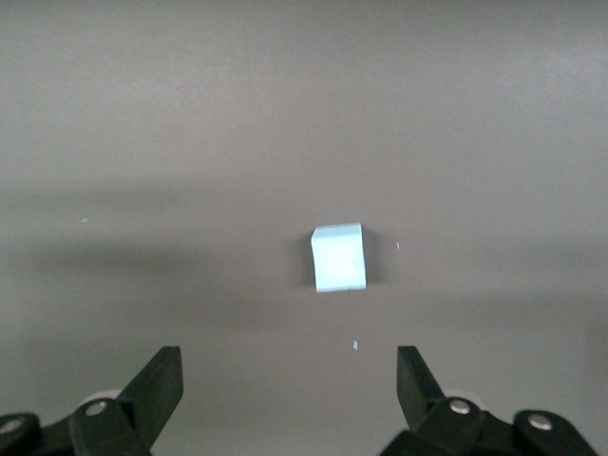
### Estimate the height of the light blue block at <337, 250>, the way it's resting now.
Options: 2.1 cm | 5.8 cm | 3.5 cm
5.8 cm

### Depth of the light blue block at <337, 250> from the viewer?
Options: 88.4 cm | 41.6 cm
41.6 cm

